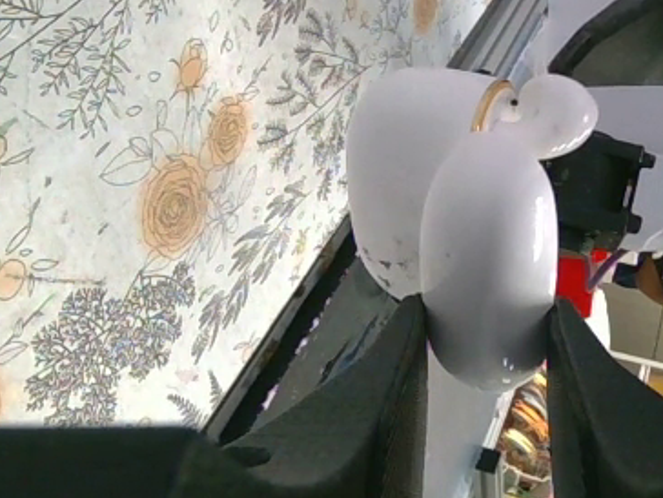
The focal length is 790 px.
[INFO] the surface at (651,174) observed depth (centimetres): 50.5
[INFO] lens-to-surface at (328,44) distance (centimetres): 41.1
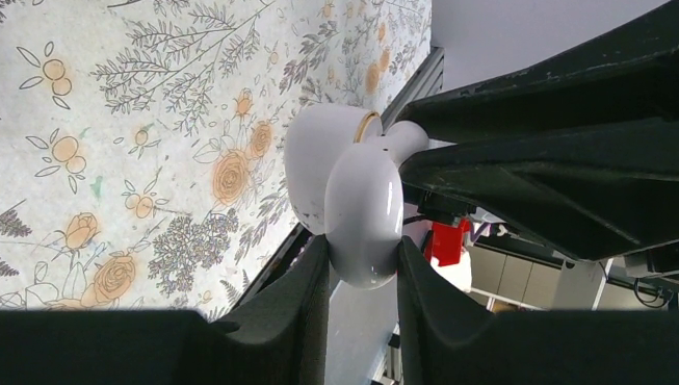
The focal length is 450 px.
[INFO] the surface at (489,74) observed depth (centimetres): 78.8
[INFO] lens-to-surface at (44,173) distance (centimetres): 21.4
